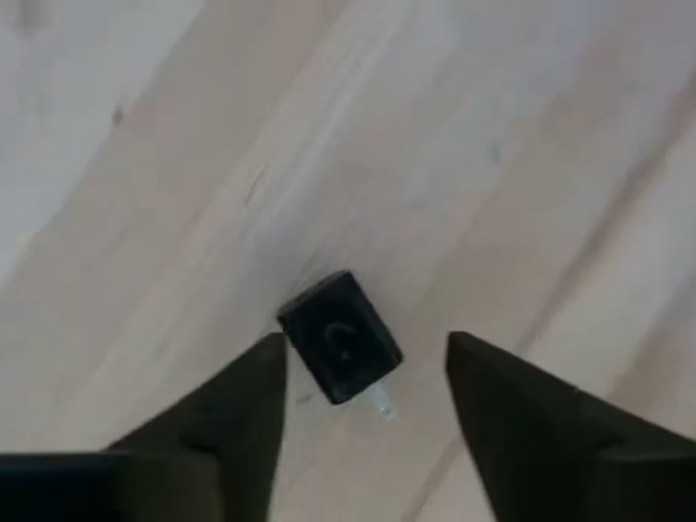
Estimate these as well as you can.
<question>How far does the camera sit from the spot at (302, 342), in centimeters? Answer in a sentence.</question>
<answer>I'd say 17 cm.</answer>
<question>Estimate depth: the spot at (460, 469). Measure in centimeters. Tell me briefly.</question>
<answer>Approximately 21 cm.</answer>
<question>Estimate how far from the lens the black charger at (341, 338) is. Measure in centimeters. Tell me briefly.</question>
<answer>Approximately 17 cm.</answer>
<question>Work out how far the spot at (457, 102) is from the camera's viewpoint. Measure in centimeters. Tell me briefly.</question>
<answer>Roughly 20 cm from the viewpoint.</answer>
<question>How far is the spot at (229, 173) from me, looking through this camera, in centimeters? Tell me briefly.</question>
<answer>19 cm from the camera.</answer>
